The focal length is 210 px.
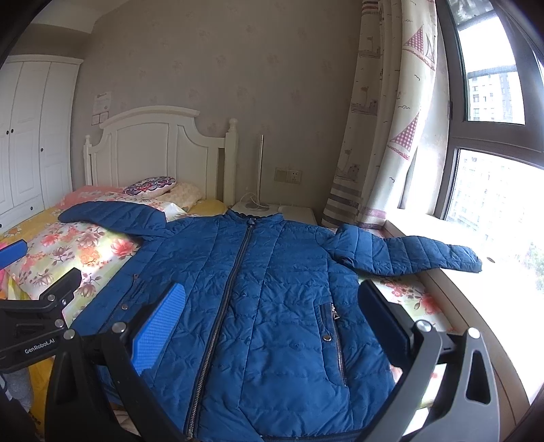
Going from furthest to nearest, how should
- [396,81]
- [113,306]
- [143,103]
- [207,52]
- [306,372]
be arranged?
[143,103]
[207,52]
[396,81]
[113,306]
[306,372]

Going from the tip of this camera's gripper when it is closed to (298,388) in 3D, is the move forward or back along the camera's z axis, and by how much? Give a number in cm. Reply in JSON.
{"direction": "forward", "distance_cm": 6.0}

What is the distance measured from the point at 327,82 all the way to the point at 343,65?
174 mm

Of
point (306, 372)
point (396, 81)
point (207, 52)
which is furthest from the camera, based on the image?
point (207, 52)

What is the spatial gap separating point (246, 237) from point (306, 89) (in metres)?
1.07

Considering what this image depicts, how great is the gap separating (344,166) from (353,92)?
43.2 cm

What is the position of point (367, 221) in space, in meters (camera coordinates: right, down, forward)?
(0.332, -0.008, 0.677)

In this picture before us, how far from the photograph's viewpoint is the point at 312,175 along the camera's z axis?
1310 millimetres

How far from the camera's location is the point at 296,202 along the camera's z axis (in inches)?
54.40

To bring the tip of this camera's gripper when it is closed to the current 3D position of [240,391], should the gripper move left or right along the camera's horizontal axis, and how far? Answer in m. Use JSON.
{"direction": "left", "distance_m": 0.037}

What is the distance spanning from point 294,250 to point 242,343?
28.6 centimetres

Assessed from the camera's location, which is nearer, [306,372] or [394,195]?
[306,372]

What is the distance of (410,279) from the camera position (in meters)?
0.44

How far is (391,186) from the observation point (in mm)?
604

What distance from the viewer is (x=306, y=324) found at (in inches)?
11.87

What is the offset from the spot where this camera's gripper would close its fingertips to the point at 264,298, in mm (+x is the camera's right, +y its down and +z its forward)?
(-13, 94, 224)

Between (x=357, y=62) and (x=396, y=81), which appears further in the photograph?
(x=357, y=62)

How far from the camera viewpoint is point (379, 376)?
0.20 m

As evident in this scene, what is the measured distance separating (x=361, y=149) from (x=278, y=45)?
0.89m

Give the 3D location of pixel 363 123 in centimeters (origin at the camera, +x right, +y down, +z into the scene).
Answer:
(46.4, -50.3, 90.0)

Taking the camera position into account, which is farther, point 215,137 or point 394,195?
point 215,137

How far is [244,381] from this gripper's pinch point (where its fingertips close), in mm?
168

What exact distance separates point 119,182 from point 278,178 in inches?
51.43

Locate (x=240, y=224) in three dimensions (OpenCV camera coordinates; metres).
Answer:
(-0.092, 0.001, 0.631)

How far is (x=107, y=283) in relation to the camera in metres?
0.33

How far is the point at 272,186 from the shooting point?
135.5 cm

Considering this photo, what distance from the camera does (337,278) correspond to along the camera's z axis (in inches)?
15.88
